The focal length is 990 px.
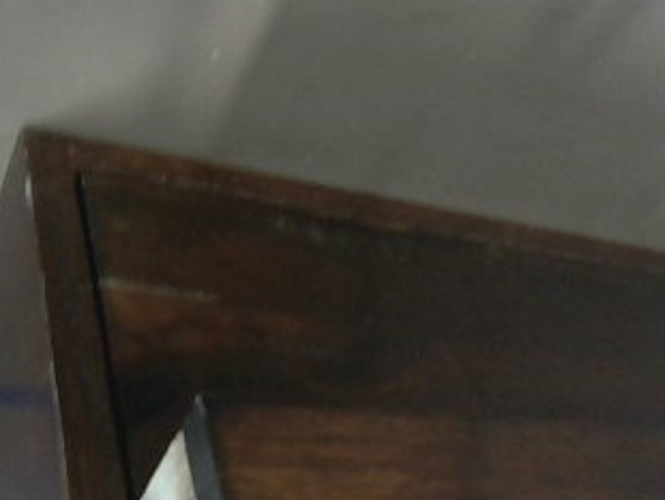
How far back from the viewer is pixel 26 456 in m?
0.199

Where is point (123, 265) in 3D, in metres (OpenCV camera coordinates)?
(-0.047, 0.003, 0.221)

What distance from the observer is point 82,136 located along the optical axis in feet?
0.833

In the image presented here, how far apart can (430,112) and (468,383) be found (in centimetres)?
8.0

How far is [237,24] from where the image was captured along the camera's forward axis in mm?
243

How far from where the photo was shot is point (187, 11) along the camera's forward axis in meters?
0.237

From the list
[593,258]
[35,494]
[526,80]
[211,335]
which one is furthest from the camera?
[593,258]

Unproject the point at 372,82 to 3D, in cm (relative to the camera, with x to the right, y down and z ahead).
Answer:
(1.0, -4.4, 26.8)

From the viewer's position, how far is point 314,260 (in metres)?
0.253

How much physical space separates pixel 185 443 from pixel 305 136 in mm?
122

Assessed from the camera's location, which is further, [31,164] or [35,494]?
[31,164]

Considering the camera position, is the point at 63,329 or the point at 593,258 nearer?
the point at 63,329

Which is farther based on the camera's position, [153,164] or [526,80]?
[526,80]

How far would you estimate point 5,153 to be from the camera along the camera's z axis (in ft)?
0.824

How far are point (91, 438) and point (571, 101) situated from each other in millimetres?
177

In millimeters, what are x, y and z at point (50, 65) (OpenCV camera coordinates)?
(-68, -44, 236)

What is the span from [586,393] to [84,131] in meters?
0.146

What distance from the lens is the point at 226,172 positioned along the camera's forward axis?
0.265 metres

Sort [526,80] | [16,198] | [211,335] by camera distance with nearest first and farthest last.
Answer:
[211,335], [16,198], [526,80]

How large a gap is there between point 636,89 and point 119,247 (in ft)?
0.525

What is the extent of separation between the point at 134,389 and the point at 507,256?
140 mm

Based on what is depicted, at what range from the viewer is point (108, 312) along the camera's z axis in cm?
20.8

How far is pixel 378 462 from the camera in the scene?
196 millimetres
